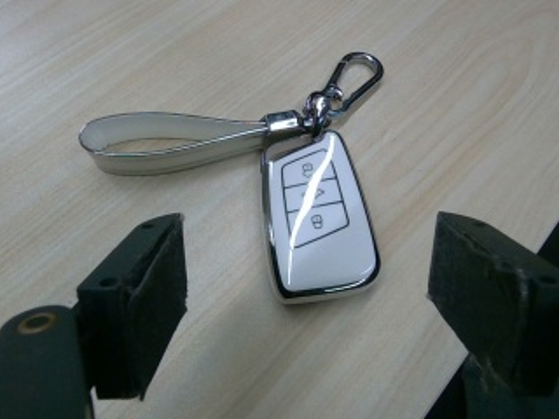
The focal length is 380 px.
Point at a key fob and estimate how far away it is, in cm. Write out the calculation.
Pixel: (324, 257)
Edges: (295, 149), (332, 297)
Size in the image = √((332 − 295)² + (297 − 149)²) = 153 px
Real size ≈ 5.8 cm
Distance from the camera = focal length × real size ÷ size in the image = 380 × 5.8 ÷ 153 = 14.4 cm
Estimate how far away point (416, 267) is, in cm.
14.8
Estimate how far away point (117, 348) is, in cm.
6.7
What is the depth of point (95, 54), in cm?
18.3
